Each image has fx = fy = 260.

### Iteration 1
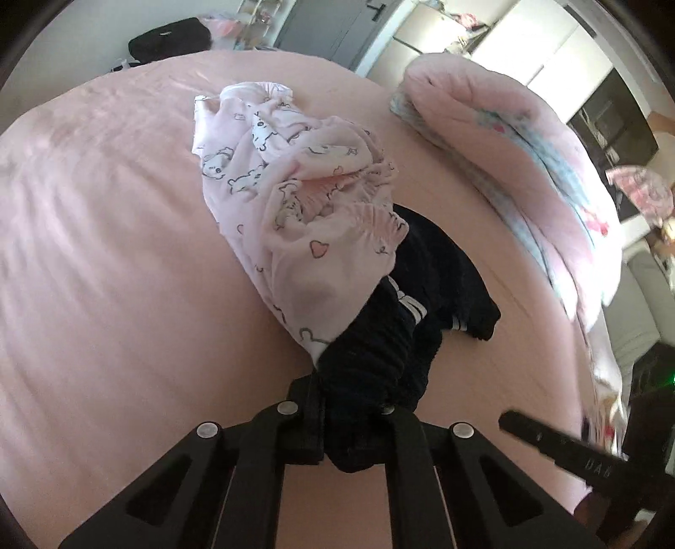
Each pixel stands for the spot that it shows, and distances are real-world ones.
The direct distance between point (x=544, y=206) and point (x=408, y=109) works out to 41.8 cm.

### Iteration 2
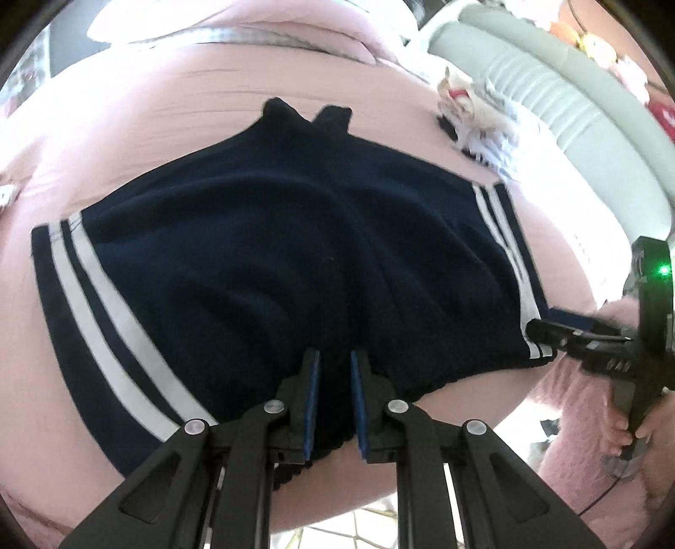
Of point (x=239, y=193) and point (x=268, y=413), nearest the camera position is point (x=268, y=413).

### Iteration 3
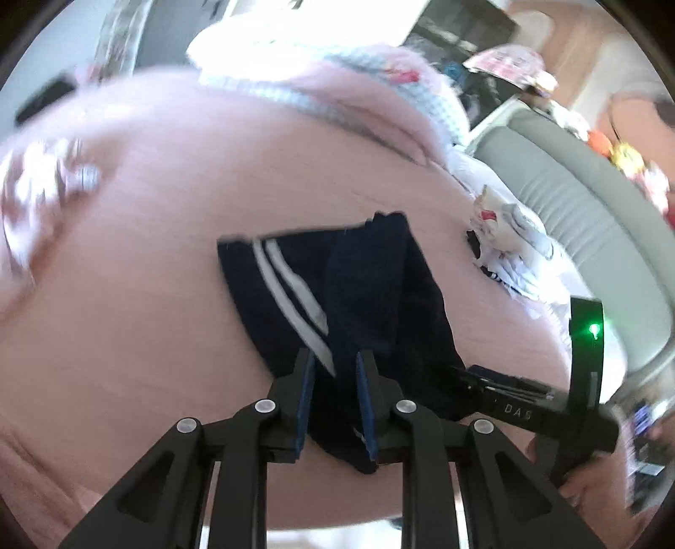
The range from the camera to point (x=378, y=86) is 58.2 cm.
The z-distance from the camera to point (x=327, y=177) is 42.1 cm.

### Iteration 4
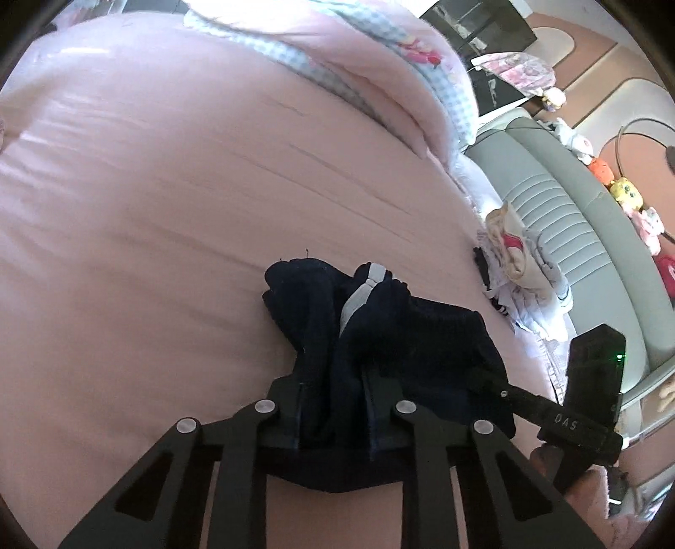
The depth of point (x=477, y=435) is 6.5 cm.
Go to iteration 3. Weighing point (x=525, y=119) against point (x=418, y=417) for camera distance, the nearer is point (x=418, y=417).
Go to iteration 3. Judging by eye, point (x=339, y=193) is 40.2 cm from the camera.
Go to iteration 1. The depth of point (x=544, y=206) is 46.9 cm.
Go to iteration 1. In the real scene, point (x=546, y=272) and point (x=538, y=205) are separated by 19.5 cm, point to point.
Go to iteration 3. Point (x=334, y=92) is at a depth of 59.0 cm.
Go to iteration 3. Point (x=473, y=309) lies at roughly 35.1 cm from the camera.
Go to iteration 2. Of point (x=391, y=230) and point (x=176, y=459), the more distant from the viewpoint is point (x=391, y=230).
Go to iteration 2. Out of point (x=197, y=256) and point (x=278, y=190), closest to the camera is point (x=197, y=256).
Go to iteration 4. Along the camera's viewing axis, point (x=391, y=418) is 7.9 cm out.
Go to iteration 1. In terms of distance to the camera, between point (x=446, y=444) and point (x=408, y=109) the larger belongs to point (x=408, y=109).
